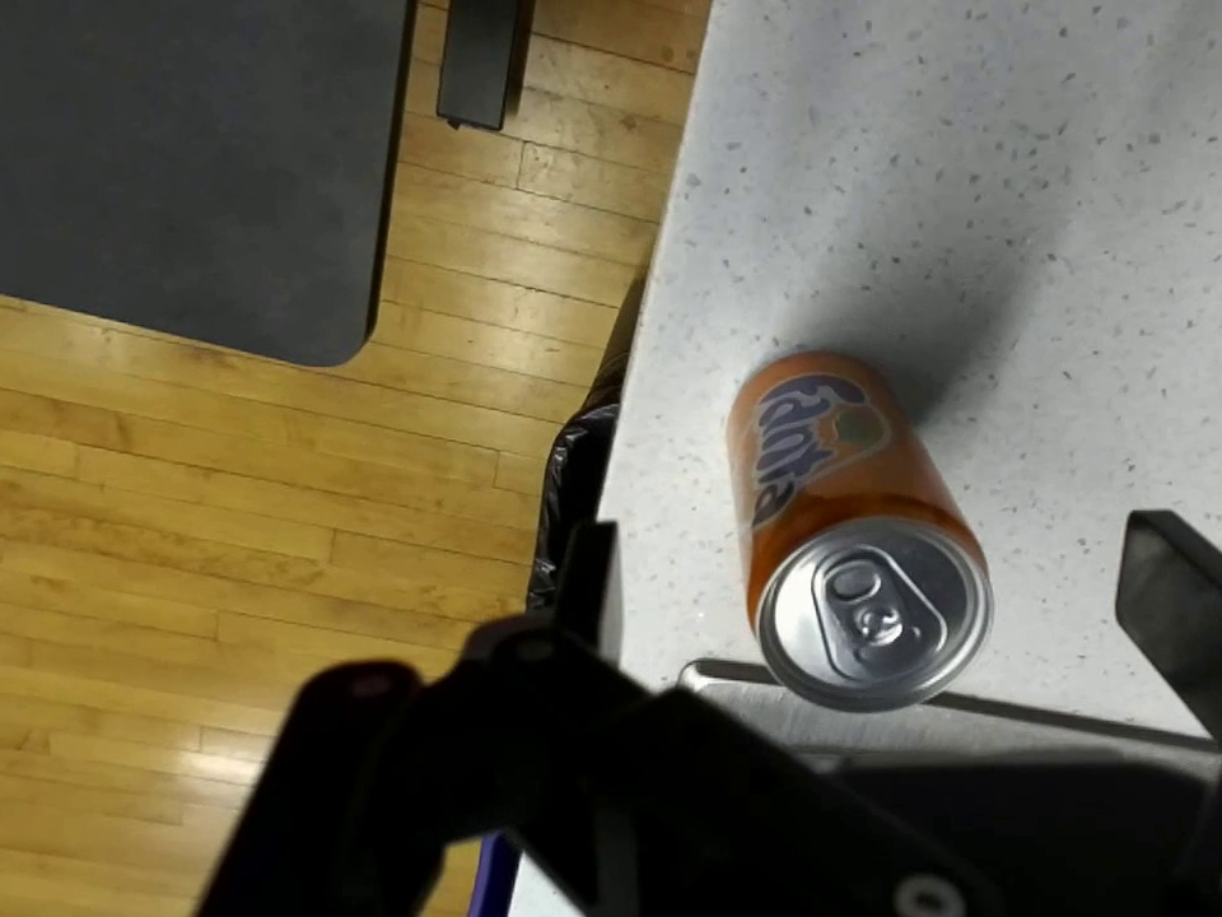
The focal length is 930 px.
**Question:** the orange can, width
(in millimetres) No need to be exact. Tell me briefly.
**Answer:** Probably around 55 mm.

